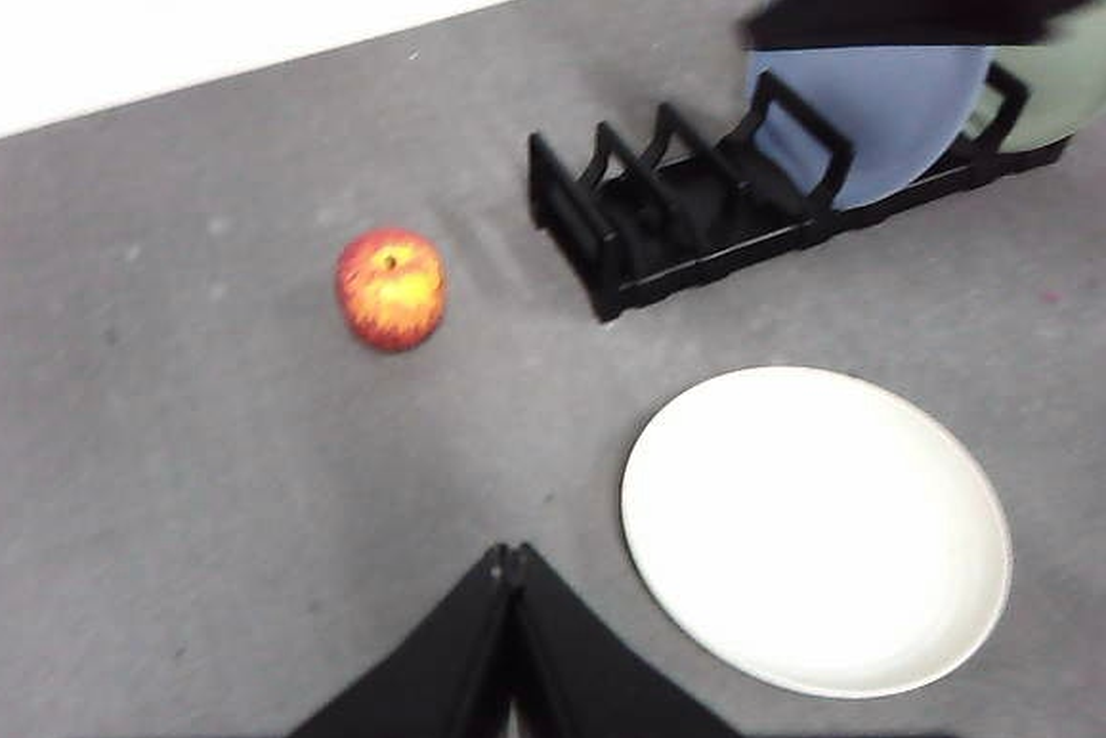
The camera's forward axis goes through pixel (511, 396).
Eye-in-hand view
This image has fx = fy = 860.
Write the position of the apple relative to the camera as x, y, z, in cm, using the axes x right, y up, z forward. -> (-7.6, 7.8, 53.9)
